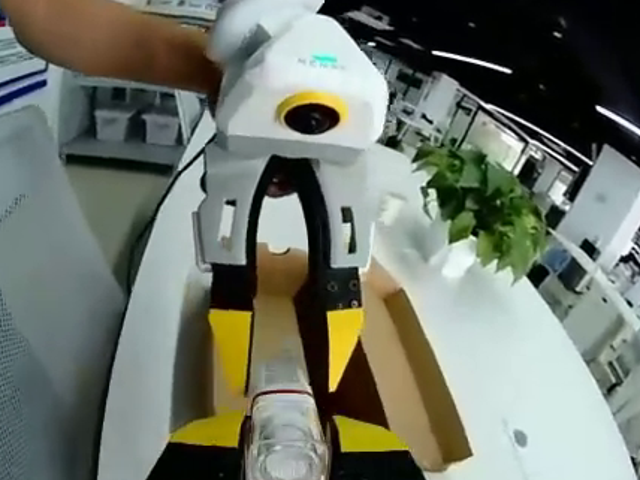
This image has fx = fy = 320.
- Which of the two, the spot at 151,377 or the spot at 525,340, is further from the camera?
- The spot at 525,340 is further.
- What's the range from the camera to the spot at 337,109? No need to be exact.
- It's about 116 mm away.
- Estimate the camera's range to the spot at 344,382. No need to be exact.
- Approximately 318 mm.
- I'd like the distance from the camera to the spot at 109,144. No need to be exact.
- Close to 2030 mm.
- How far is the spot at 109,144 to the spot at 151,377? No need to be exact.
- They're about 2469 mm apart.
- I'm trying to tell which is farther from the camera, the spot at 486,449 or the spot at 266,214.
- That would be the spot at 266,214.
